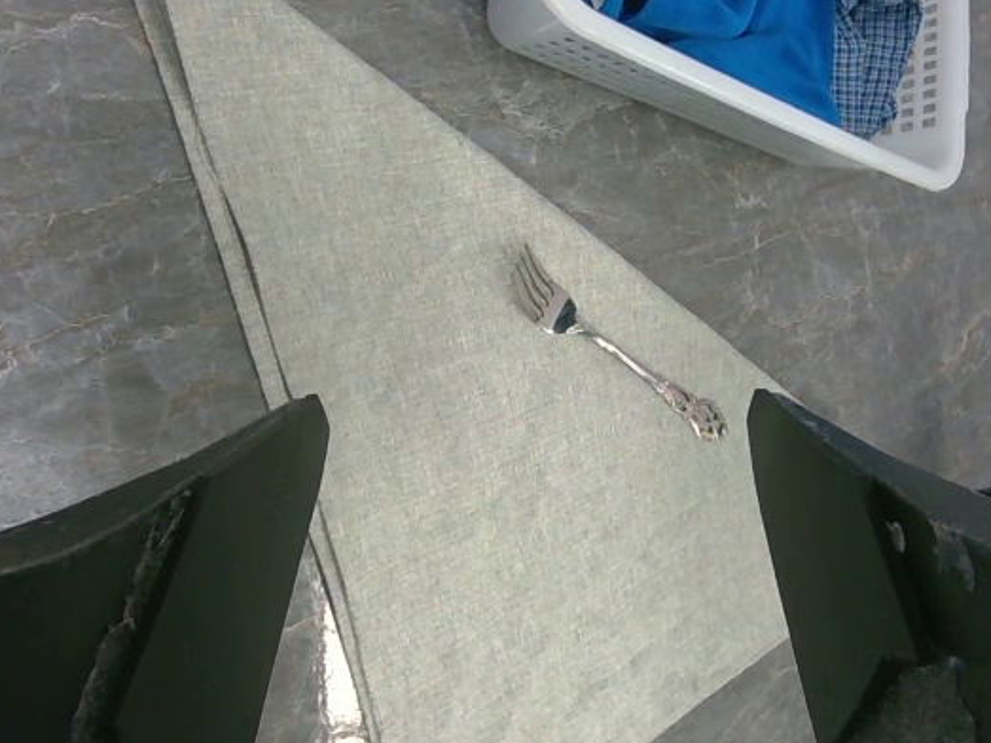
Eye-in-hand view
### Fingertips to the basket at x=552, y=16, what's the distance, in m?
0.218 m.

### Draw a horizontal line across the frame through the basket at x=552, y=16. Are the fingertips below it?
Yes.

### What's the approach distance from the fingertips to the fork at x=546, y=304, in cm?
18.8 cm.

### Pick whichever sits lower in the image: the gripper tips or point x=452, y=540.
Point x=452, y=540.

